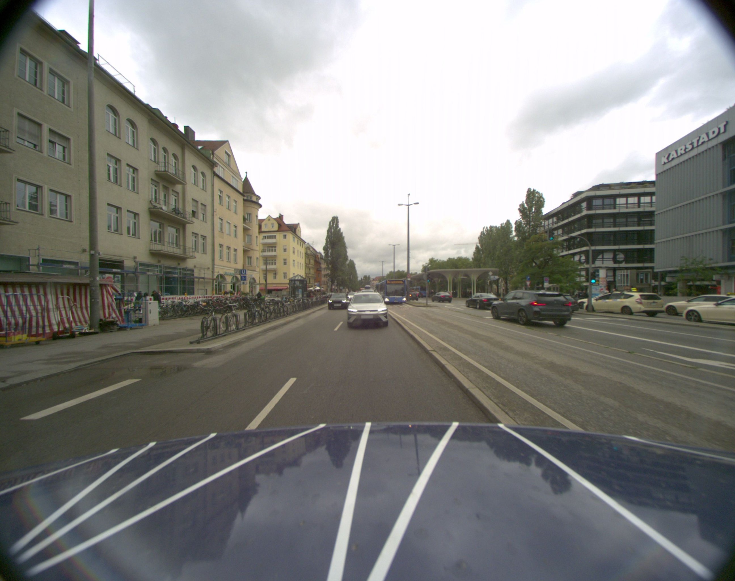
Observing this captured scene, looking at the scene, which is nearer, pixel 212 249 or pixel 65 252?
pixel 65 252

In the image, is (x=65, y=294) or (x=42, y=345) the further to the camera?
(x=65, y=294)

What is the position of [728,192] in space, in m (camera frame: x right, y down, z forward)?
(38.71, -10.82, 27.80)

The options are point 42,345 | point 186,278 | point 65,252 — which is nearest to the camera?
point 42,345

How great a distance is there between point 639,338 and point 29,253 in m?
31.1

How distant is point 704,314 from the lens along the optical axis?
500 inches

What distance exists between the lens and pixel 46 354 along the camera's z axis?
283 inches

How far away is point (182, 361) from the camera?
664cm

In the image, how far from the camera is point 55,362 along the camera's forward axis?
20.7ft

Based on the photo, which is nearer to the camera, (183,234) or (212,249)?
(183,234)

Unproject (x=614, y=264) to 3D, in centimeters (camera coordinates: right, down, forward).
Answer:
(4827, -559, 5070)

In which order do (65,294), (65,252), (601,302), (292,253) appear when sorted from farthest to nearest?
1. (292,253)
2. (601,302)
3. (65,252)
4. (65,294)

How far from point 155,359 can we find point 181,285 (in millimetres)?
25667

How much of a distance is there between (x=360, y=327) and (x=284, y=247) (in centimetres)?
6251

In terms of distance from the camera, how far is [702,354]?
7123 mm

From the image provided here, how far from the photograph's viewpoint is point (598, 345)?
8149 mm

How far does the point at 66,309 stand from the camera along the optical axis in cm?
923

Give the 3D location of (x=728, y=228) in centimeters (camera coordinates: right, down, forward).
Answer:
(3769, -684, 2709)

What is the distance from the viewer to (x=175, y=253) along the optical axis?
25651 mm

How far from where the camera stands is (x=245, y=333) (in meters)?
10.5

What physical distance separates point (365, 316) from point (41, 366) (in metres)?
9.11

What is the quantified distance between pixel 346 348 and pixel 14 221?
21.6 metres

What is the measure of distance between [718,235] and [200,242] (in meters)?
58.6
